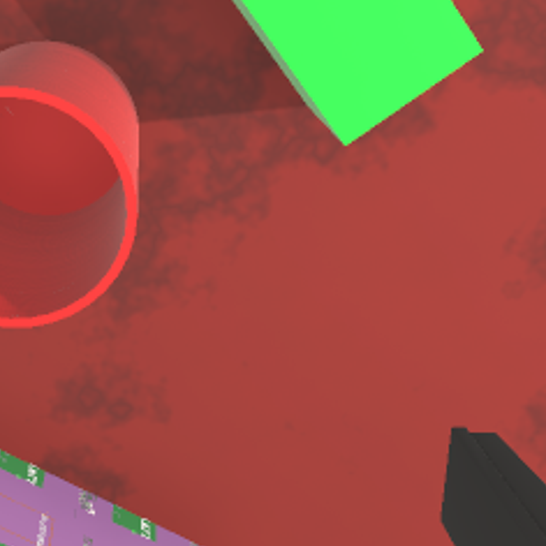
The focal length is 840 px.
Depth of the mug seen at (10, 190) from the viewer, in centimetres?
32.8 cm.

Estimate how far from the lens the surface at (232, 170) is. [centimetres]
The depth is 34.2 cm.

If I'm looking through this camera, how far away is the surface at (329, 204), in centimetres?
Looks like 35.4 cm.

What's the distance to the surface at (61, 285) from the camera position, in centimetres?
I'd estimate 26.6 cm.

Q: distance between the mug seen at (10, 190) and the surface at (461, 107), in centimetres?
They're about 18.5 cm apart.

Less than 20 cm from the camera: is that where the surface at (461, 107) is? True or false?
false

